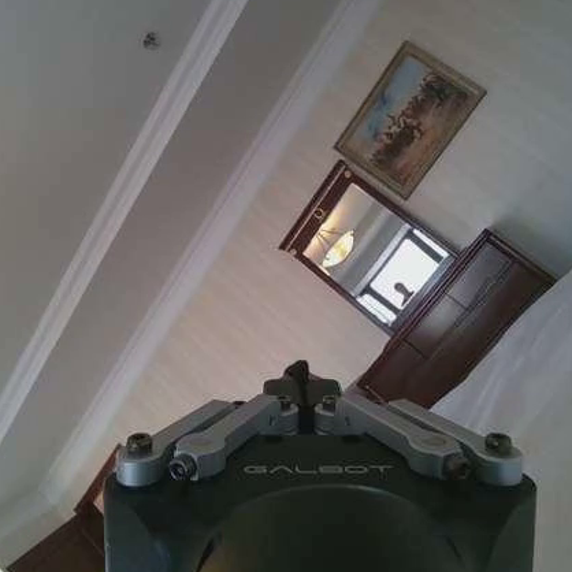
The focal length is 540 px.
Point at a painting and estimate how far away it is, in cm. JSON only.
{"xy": [420, 103], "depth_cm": 335.1}
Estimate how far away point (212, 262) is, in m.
4.09
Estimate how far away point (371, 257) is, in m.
3.54
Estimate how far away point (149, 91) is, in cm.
279.1
